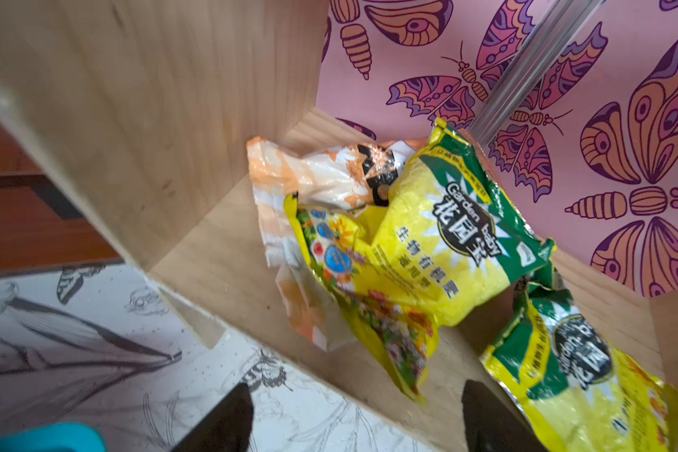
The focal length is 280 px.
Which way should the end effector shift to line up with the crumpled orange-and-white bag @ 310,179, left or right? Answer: left
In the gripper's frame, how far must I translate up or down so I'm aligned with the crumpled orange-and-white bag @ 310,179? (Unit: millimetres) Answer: up by 42
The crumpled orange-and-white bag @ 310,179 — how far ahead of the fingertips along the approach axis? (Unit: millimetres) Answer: 113
